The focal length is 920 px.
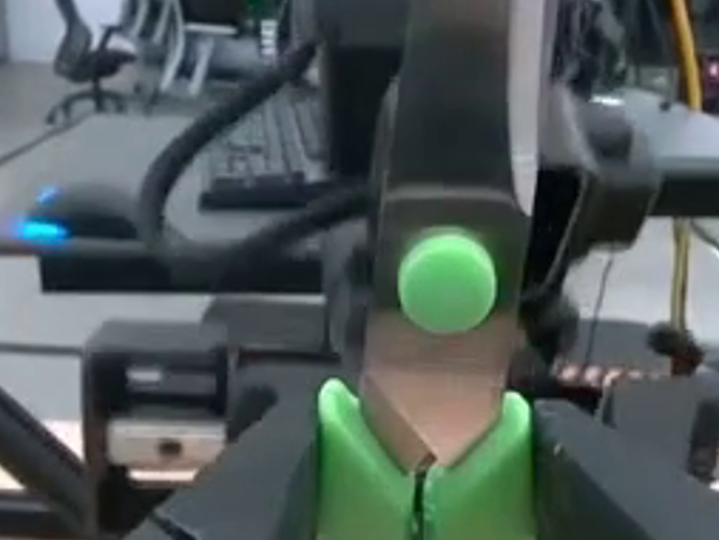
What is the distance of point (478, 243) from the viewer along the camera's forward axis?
9.4 centimetres

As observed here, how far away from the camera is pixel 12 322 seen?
2.948 meters

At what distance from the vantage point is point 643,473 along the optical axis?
3.34 inches

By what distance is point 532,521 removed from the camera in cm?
9.9

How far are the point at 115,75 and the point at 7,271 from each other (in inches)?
98.67

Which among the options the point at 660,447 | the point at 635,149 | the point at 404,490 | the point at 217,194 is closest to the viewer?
the point at 404,490

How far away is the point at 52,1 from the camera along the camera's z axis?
5.785 metres

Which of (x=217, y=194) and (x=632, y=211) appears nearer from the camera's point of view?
(x=632, y=211)

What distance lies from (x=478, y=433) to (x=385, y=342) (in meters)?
0.014

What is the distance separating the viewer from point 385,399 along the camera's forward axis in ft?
0.320

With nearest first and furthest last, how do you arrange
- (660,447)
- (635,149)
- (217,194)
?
(660,447)
(635,149)
(217,194)

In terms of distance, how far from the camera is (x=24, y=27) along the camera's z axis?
5.897m

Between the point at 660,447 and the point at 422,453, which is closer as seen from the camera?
the point at 422,453

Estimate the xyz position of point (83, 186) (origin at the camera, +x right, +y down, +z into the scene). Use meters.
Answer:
(-0.258, -0.078, 0.855)

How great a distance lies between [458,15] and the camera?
0.302 feet

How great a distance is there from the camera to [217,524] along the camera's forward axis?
0.073m

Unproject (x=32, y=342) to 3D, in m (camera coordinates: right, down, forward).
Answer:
(-1.011, 0.224, 2.815)

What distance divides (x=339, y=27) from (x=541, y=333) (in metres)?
0.102

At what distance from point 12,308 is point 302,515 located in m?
3.179

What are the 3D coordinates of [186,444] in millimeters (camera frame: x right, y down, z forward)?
(-41, 41, 214)

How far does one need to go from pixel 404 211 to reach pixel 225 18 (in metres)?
5.323

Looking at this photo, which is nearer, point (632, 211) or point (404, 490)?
point (404, 490)

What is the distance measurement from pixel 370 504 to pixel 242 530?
0.093ft
